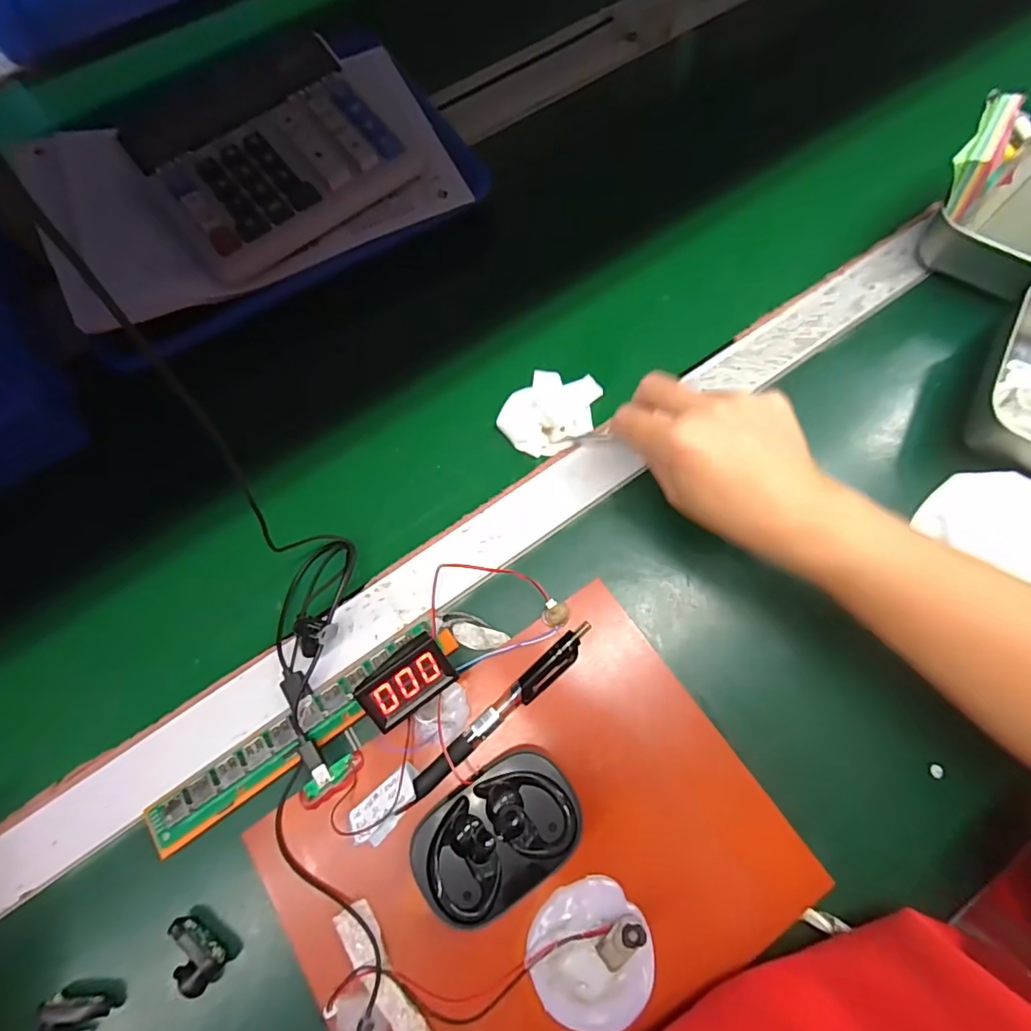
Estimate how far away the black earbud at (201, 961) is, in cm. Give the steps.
Opposite edges: (190, 914), (190, 999)
Physical size across the line of sight ≈ 4.7 cm
Apparent size = 999 - 914 = 85 px
Focal length ≈ 530 px
Depth = focal length × physical size / apparent size = 530 × 4.7 / 85 = 29.3 cm
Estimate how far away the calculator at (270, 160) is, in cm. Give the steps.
Opposite edges: (170, 215), (352, 88)
Physical size across the line of sight ≈ 17.6 cm
Apparent size = √((352 - 170)² + (215 - 88)²) = 222 px
Depth = focal length × physical size / apparent size = 530 × 17.6 / 222 = 42.0 cm
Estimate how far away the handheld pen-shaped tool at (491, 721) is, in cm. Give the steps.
Opposite edges: (415, 796), (588, 629)
Physical size across the line of sight ≈ 13.9 cm
Apparent size = √((588 - 415)² + (796 - 629)²) = 240 px
Depth = focal length × physical size / apparent size = 530 × 13.9 / 240 = 30.7 cm
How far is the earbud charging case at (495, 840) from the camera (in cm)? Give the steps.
Opposite edges: (423, 895), (567, 780)
Physical size across the line of sight ≈ 9.8 cm
Apparent size = √((567 - 423)² + (895 - 780)²) = 184 px
Depth = focal length × physical size / apparent size = 530 × 9.8 / 184 = 28.2 cm
